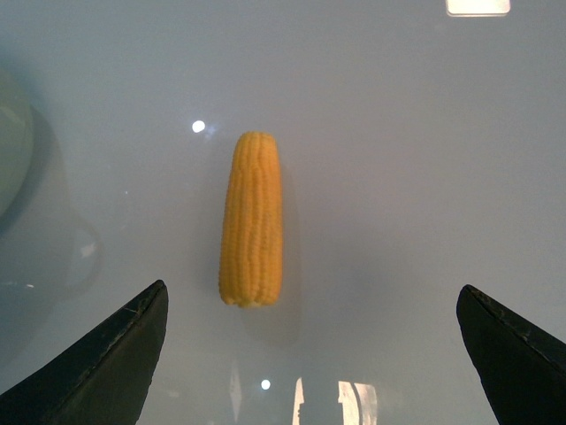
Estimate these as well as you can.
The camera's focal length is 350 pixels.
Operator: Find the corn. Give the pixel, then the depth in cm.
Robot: (252, 222), 27.0 cm
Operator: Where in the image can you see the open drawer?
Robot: not in frame
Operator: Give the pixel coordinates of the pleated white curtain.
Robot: pleated white curtain not visible
